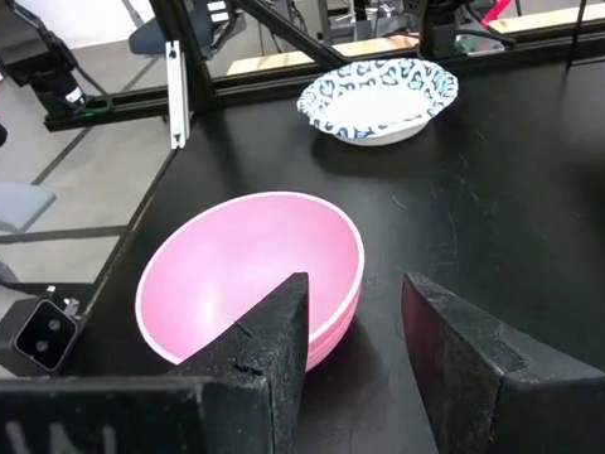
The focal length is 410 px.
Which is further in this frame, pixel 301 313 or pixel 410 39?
pixel 410 39

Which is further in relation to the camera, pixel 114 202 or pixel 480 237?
pixel 114 202

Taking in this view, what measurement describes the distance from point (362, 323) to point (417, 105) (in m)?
0.31

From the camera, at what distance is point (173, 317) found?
28.3cm

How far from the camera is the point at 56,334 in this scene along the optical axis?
0.33m

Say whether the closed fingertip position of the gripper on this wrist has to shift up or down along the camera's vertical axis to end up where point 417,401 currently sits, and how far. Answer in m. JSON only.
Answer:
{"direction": "down", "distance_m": 0.092}

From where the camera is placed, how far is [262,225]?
0.33 metres

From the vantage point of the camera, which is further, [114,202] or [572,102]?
[114,202]

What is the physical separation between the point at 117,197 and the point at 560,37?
6.816ft

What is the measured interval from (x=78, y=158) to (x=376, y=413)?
282.5 centimetres

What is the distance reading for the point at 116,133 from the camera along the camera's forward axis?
279.2cm

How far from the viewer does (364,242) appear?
1.203ft

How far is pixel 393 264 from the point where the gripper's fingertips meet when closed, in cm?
24.0

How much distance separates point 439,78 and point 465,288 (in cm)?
28.9

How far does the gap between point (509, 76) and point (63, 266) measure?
1.88m

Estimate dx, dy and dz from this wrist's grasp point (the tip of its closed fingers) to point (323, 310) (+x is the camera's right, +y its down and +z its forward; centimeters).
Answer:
(-0.1, 4.3, 19.1)

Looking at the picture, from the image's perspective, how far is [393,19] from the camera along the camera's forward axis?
8.671ft

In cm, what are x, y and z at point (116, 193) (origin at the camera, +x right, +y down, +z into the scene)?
(-96.5, -17.5, 219.2)

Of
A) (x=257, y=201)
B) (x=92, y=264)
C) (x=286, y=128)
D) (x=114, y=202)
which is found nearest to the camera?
(x=257, y=201)

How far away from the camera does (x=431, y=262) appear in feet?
1.09

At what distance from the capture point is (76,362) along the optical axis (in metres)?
0.34

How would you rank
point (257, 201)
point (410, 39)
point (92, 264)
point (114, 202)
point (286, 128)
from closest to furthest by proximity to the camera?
point (257, 201) → point (286, 128) → point (410, 39) → point (92, 264) → point (114, 202)

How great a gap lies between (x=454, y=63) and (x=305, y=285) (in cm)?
57.5

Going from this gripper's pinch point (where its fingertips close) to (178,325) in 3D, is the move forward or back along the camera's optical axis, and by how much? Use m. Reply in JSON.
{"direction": "forward", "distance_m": 0.173}

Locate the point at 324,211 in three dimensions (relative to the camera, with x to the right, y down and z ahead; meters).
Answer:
(0.017, -0.012, 0.299)

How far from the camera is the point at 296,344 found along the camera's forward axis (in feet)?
0.26

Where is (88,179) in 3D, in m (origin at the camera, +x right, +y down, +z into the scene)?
(-1.203, -0.268, 2.380)
